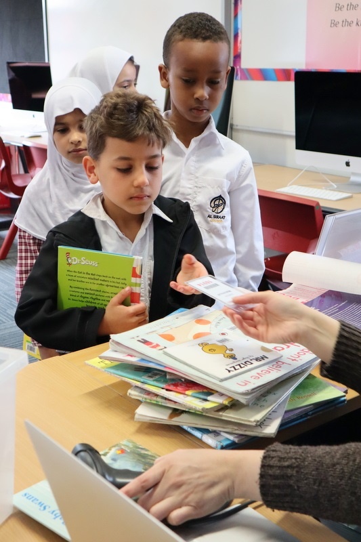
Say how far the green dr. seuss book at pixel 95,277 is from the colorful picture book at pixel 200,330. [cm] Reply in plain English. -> Going straight from the green dr. seuss book at pixel 95,277 to the colorful picture book at pixel 200,330 covers 23.2 cm.
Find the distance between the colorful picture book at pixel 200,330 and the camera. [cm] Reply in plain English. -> Relative to the camera, the colorful picture book at pixel 200,330 sits at a depth of 151.6 cm.
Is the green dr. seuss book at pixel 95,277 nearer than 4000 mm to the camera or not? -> yes
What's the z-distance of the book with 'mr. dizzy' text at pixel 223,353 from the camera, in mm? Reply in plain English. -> The range from the camera to the book with 'mr. dizzy' text at pixel 223,353 is 1421 mm.
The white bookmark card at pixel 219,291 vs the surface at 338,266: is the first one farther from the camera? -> no
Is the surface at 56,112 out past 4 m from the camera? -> no
